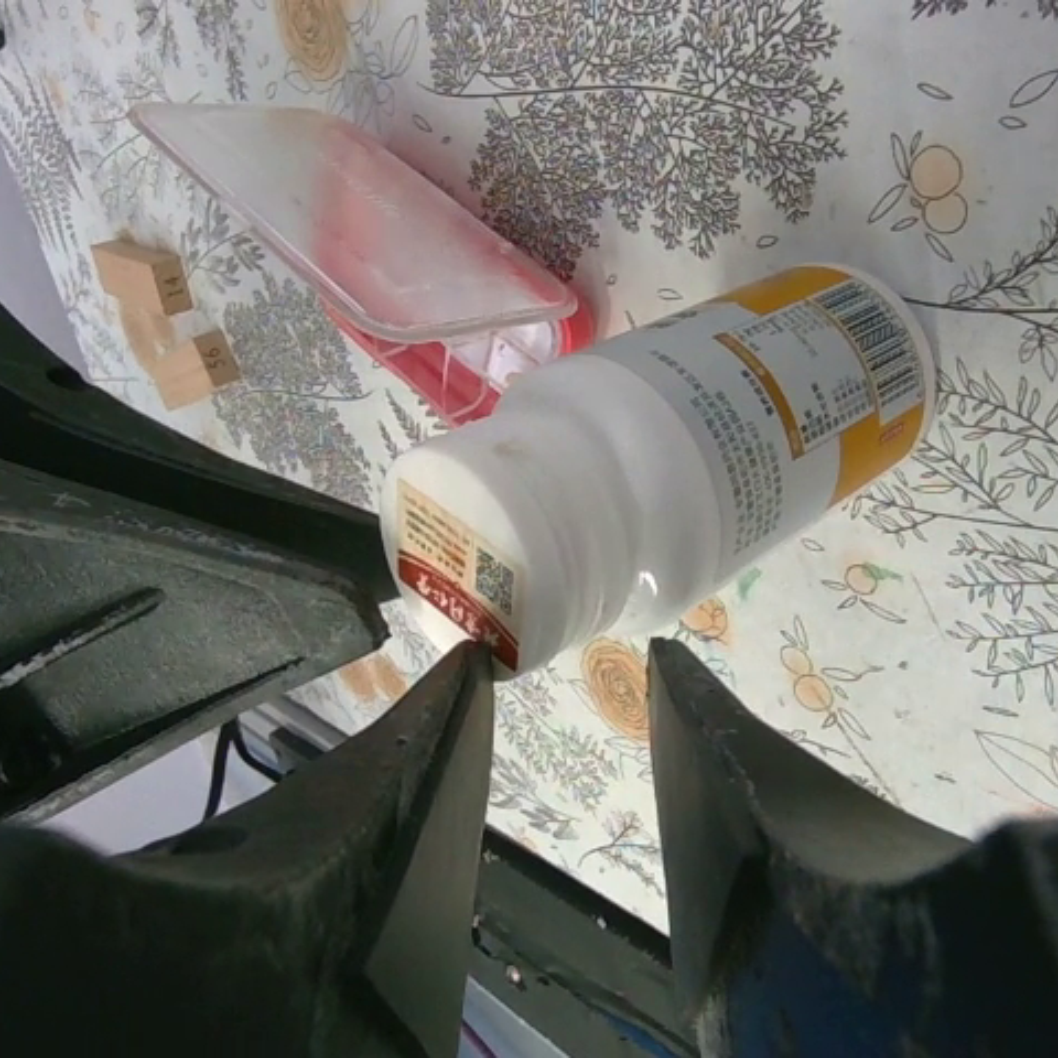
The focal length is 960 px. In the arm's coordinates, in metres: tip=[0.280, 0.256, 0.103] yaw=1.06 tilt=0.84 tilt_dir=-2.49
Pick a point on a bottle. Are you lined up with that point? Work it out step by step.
Bottle: at (666, 450)
Going straight down, the gripper lands at: (739, 550)
Offset right in the image ≈ -0.001 m
Offset up in the image ≈ 0.027 m
Image right, in the arm's axes = (cos(yaw), sin(yaw)) = (cos(1.06), sin(1.06)) = (0.489, 0.872)
Image up, in the arm's axes = (-sin(yaw), cos(yaw)) = (-0.872, 0.489)
Move = offset right × image right + offset up × image up = -0.001 × (0.489, 0.872) + 0.027 × (-0.872, 0.489) = (-0.024, 0.012) m
New position = tip + move = (0.280, 0.256) + (-0.024, 0.012) = (0.256, 0.268) m
Distance to move = √((-0.024)² + 0.012²) = 0.027 m
Lined up (within 0.02 m)? 0.027 ≥ 0.02, so no
